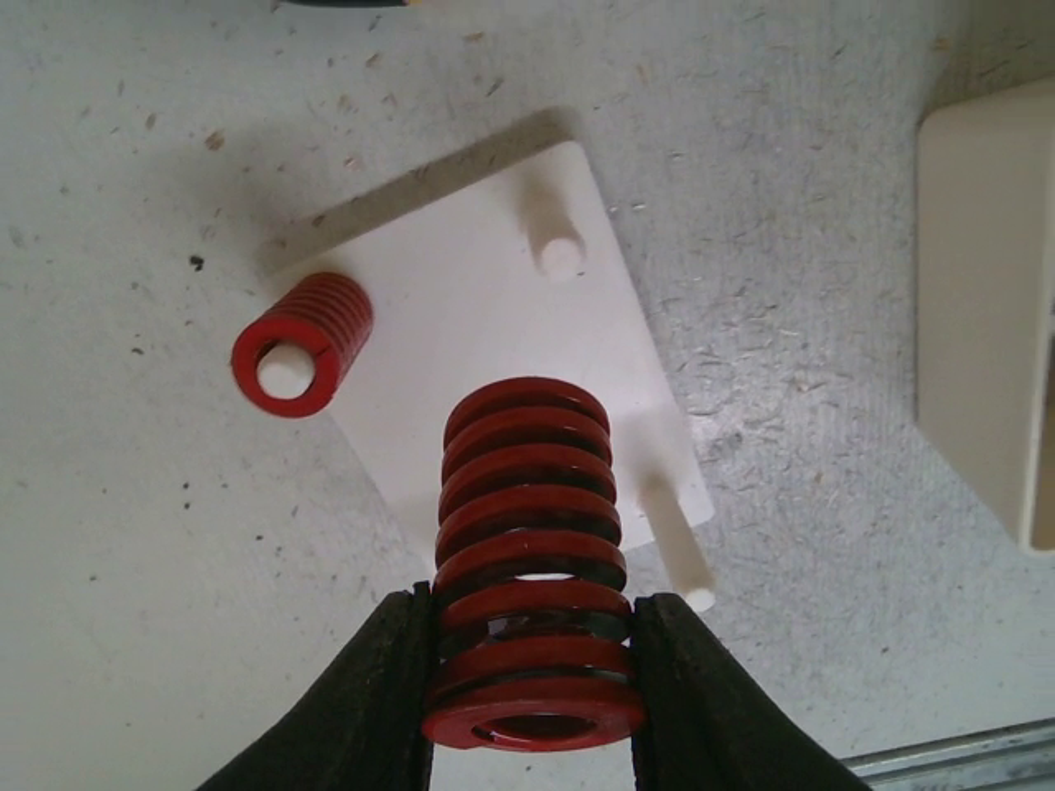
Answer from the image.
The camera is separated from the smaller red spring seen at (323, 317) by 7.1 inches.
The camera is separated from the large red spring seen at (536, 671) by 3.1 inches.
The smaller red spring seen at (323, 317) is roughly 1.0 inches across.
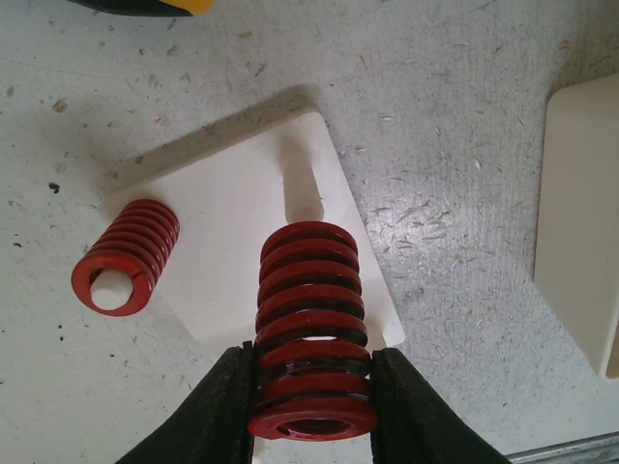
The camera is separated from the smaller red spring seen at (136, 246) by 5.8 inches.
The camera is separated from the large red spring seen at (312, 396) by 3.0 inches.
The large red spring seen at (312, 396) is roughly 1.1 inches across.
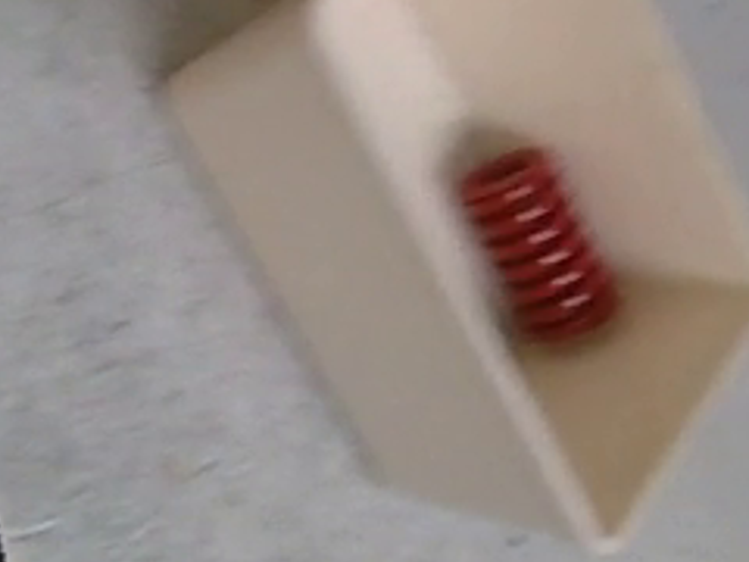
The camera is separated from the short red spring seen at (557, 279) by 14.0 inches.
The camera is separated from the white box seen at (500, 23) by 13.7 inches.
The short red spring seen at (557, 279) is roughly 1.1 inches across.
